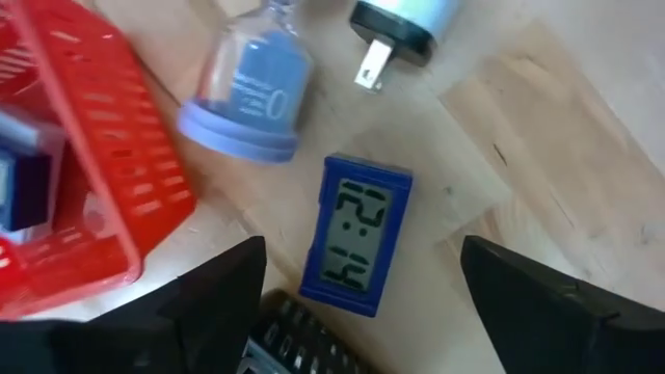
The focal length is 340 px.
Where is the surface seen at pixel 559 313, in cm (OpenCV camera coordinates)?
(4.5, 2.5, 6.6)

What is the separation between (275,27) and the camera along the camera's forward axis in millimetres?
116

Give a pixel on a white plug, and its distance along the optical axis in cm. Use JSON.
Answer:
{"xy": [400, 25], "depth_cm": 10.0}

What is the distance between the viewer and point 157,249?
17.0cm

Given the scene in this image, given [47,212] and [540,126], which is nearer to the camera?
[540,126]

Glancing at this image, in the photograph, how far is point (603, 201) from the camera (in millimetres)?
123

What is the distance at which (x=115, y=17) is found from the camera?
14.8 cm

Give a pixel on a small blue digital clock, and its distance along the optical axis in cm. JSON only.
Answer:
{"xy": [354, 246], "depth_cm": 13.4}

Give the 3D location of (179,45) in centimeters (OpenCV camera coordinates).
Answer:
(-6.8, -6.3, 14.5)

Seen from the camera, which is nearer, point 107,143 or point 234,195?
point 107,143

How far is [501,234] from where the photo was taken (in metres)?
0.134

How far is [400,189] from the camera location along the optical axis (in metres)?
0.124

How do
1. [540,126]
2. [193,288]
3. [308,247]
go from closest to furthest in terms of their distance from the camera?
[193,288] < [540,126] < [308,247]

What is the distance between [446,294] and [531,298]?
0.073m

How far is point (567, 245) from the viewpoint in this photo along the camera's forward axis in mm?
129

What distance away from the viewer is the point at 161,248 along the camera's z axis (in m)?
0.169

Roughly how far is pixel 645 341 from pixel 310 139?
0.382 ft

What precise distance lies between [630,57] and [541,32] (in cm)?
2.9
